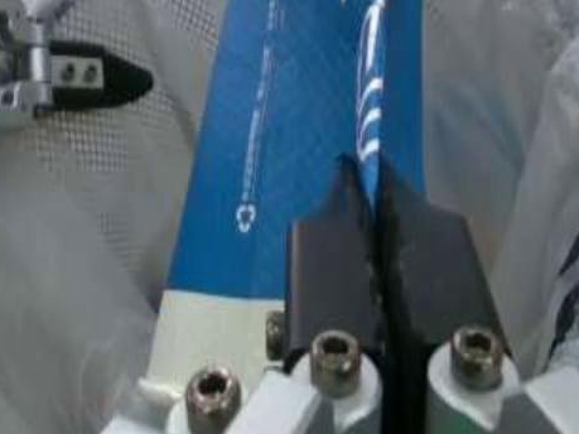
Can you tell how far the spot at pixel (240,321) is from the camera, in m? approximately 0.152 m
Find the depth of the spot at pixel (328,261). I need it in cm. approximately 10.6 cm
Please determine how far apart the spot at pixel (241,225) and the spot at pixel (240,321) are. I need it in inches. approximately 0.7 in
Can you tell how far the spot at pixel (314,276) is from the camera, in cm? approximately 10.3 cm
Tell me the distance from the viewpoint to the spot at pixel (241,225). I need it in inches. approximately 6.2 in
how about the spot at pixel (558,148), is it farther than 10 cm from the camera yep
